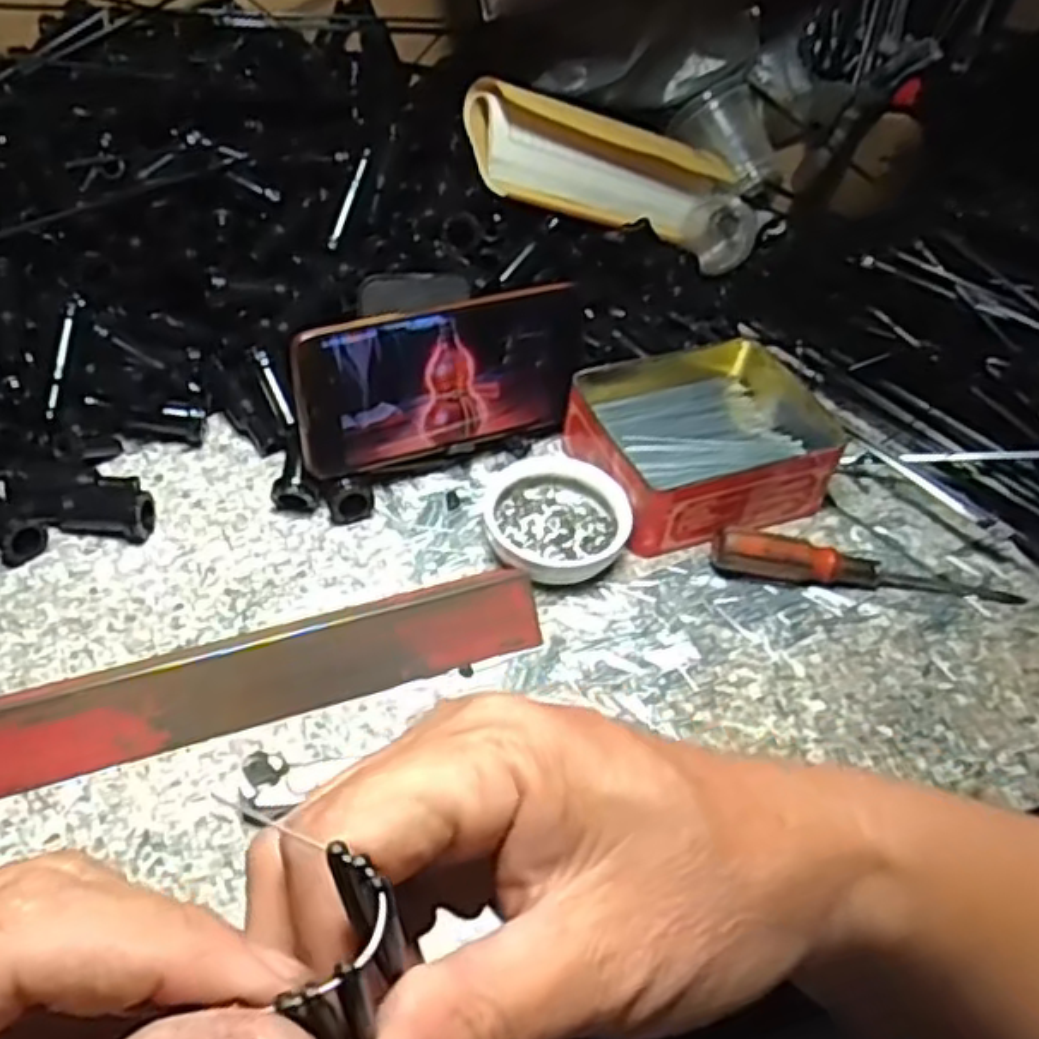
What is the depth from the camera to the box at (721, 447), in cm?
53.0
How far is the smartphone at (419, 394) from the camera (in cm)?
51.5
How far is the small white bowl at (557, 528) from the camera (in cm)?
49.5
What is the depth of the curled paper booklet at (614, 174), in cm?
66.1
